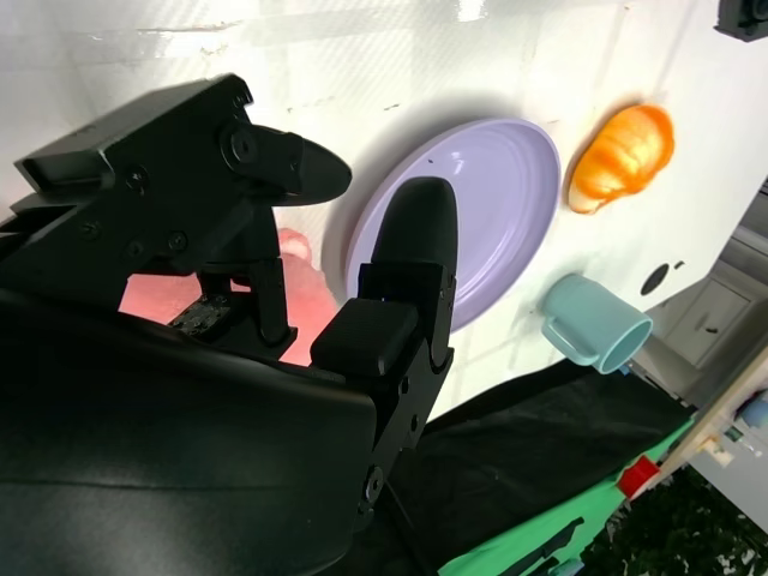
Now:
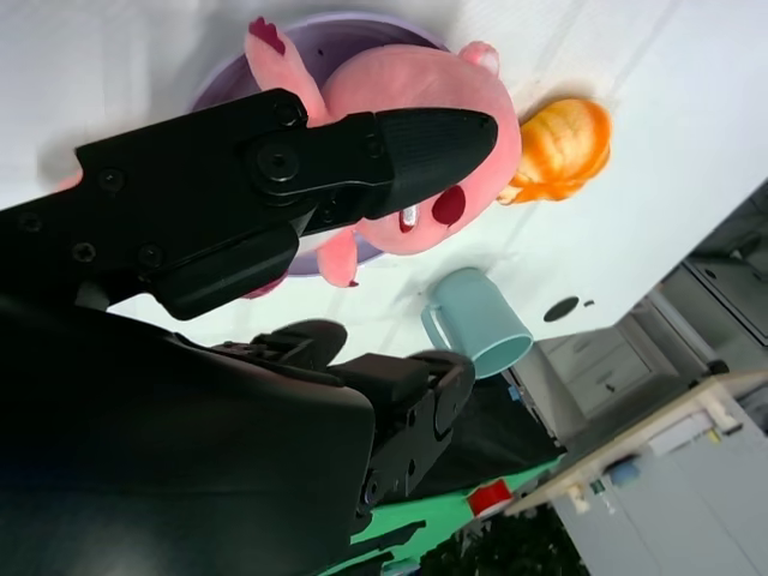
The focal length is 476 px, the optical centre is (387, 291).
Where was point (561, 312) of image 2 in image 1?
[655, 282]
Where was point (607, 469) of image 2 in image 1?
[738, 413]
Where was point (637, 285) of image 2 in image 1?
[720, 231]
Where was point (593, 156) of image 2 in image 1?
[664, 150]
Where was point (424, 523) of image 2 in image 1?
[581, 520]
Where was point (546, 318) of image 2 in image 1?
[643, 292]
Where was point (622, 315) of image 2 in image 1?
[712, 263]
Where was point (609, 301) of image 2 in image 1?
[697, 257]
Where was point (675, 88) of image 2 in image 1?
[710, 60]
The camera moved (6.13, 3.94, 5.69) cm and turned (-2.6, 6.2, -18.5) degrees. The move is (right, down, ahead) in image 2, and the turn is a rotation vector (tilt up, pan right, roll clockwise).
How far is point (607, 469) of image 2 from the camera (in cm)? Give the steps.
Same point in image 1: (738, 413)
Lens distortion: small
With the camera's turn undone = (738, 413) rotated by (2.6, -6.2, 18.5) degrees = (613, 472)
Disparity in x = 613 − 607 = 6 px, too small to triangulate
Estimated depth ≈ 206.1 cm
